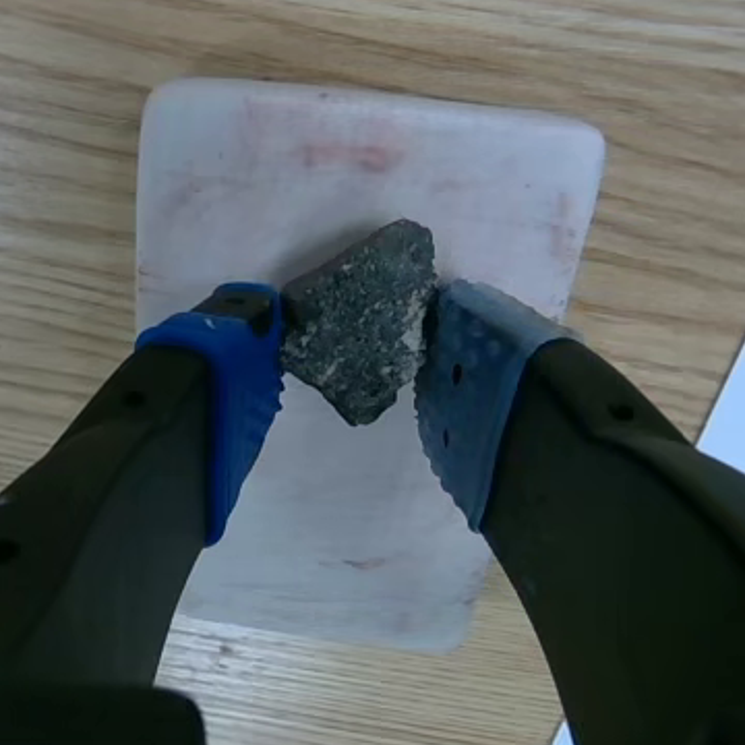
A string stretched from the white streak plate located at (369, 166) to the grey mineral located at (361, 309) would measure 0.025 m.
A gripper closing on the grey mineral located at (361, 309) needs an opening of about 0.022 m.
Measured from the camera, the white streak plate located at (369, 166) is 0.113 m away.
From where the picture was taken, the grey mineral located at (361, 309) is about 0.129 m away.
